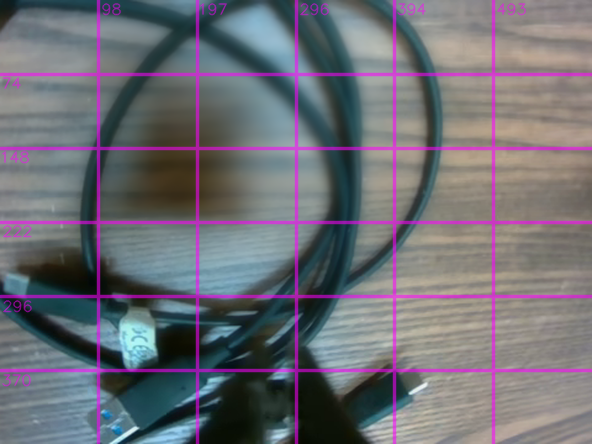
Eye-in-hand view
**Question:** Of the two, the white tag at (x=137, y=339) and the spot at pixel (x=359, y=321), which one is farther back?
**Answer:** spot at pixel (x=359, y=321)

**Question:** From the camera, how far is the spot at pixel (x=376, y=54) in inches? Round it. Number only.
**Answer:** 5

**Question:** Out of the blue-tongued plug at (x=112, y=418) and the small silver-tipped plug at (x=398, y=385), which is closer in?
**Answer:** blue-tongued plug

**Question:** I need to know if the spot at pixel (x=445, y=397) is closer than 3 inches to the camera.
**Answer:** no

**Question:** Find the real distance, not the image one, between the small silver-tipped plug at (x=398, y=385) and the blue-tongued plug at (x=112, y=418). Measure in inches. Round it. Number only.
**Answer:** 4

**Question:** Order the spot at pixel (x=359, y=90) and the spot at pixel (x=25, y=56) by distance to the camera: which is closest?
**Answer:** spot at pixel (x=25, y=56)

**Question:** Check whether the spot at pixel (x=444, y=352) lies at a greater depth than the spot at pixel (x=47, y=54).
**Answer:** yes

